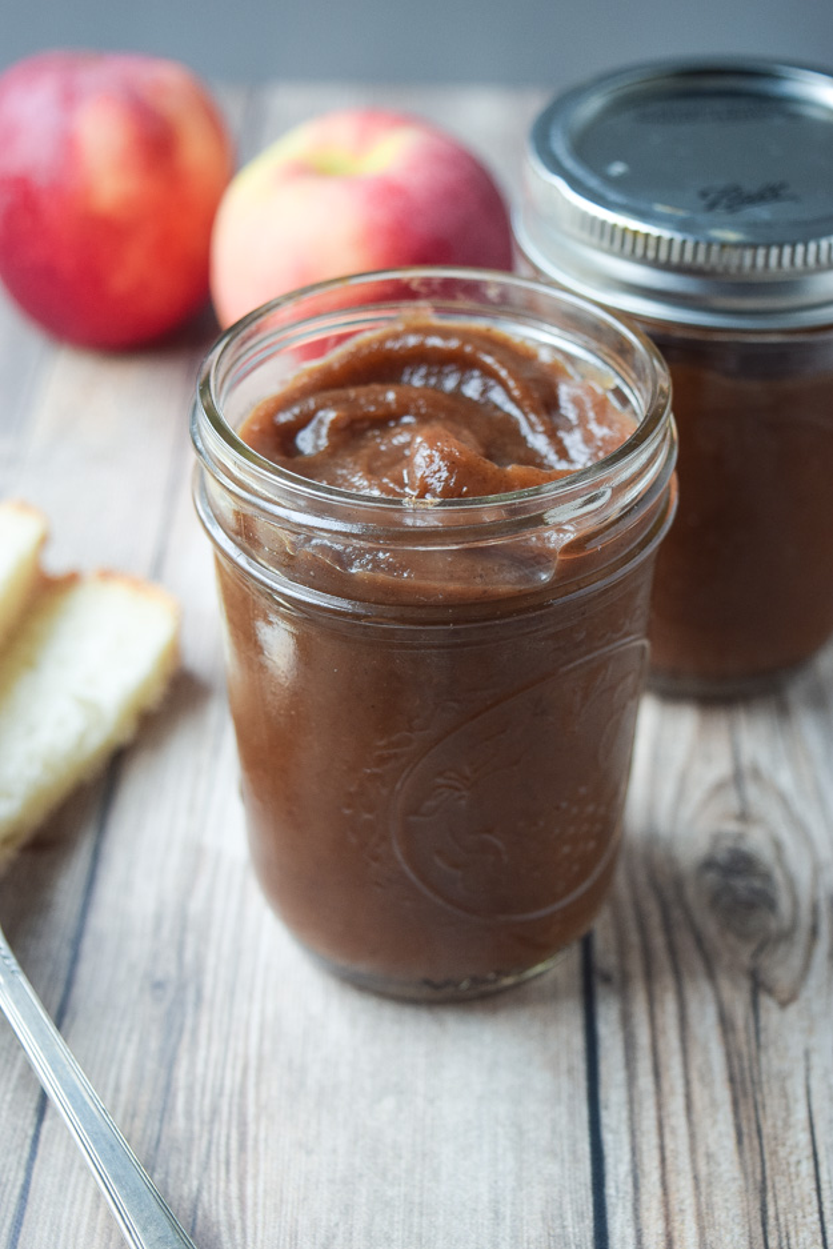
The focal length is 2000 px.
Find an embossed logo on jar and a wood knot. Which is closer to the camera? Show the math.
Embossed logo on jar: pixel (525, 793), depth ≈ 30.9 cm
Wood knot: pixel (740, 888), depth ≈ 35.9 cm
Comparison: 30.9 < 35.9
Closer to the camera: embossed logo on jar
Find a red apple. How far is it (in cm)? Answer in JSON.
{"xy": [352, 208], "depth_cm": 43.6}
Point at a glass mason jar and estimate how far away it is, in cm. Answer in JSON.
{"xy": [432, 653], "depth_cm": 29.0}
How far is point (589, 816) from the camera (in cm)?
32.4
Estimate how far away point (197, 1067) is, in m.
0.327
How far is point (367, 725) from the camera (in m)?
0.299
